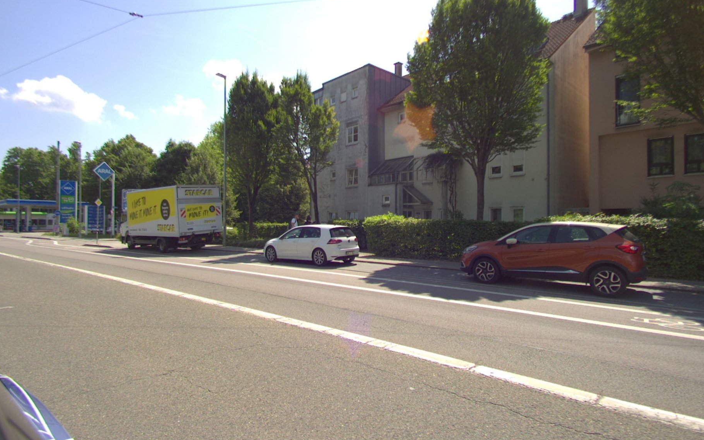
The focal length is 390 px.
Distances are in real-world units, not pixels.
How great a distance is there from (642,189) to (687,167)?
5.01ft

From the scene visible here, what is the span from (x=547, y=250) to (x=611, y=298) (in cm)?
151

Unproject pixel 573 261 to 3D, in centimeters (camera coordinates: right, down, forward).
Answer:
(491, 89, 878)

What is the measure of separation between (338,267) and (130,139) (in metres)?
67.9

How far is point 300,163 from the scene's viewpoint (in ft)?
68.4

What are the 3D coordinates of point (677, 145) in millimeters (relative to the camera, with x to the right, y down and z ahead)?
(12371, -2764, 15044)

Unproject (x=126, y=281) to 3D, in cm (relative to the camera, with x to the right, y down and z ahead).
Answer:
(-569, 152, 961)

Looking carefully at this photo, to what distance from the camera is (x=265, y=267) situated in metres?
13.7

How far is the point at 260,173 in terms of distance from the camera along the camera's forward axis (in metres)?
24.8

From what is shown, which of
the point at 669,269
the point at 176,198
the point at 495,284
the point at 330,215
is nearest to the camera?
the point at 495,284

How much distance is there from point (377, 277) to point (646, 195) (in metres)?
12.1

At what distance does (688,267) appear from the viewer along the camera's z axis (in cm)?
1076

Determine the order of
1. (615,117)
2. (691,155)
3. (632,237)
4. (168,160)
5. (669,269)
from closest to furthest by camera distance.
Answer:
(632,237)
(669,269)
(691,155)
(615,117)
(168,160)

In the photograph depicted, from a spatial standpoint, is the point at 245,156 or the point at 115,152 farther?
the point at 115,152

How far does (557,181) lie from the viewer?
18126mm

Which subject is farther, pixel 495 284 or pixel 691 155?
pixel 691 155

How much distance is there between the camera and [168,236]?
65.0 ft

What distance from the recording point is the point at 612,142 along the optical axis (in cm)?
1658

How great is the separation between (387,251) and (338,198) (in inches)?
423

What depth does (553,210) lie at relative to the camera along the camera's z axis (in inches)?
710

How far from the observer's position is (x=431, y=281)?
10524 millimetres

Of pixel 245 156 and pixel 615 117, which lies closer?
pixel 615 117

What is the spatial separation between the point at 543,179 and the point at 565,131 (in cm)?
276
